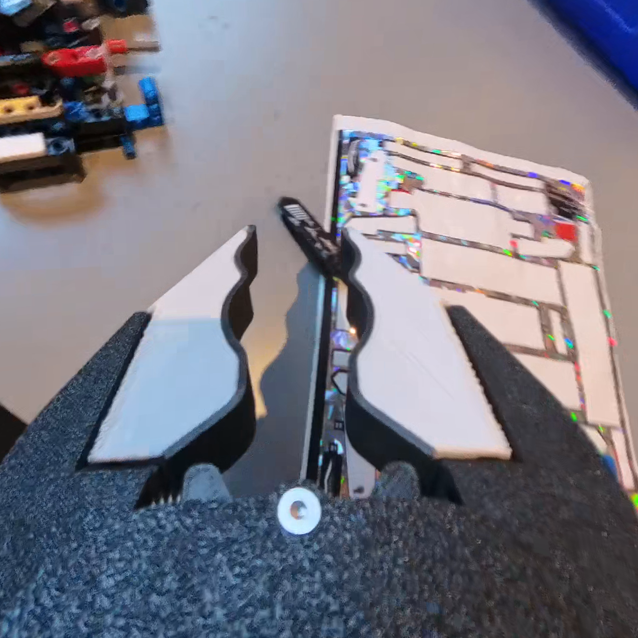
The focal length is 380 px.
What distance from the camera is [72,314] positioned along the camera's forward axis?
0.15m

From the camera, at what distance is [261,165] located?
181mm

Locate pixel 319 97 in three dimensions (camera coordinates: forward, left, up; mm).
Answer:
(197, 0, 126)

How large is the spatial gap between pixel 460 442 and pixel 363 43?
240 millimetres

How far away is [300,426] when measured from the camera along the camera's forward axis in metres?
0.16

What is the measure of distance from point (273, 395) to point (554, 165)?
216mm

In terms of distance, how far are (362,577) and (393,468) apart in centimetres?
1.7

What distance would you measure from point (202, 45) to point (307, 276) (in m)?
0.14

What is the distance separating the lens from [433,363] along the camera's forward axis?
83mm

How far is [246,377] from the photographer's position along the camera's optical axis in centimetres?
7.8

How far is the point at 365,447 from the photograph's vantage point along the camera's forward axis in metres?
0.08

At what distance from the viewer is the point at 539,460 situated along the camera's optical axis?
0.07 meters

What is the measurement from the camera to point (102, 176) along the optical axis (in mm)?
161

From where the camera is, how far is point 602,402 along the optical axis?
19.6 cm

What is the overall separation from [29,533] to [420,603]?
5.3 cm

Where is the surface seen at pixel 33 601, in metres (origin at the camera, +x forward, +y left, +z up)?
(0.046, 0.033, -0.032)

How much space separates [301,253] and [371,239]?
0.121 feet

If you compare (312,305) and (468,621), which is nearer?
(468,621)

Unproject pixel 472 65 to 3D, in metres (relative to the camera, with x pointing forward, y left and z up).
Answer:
(0.230, -0.100, 0.166)
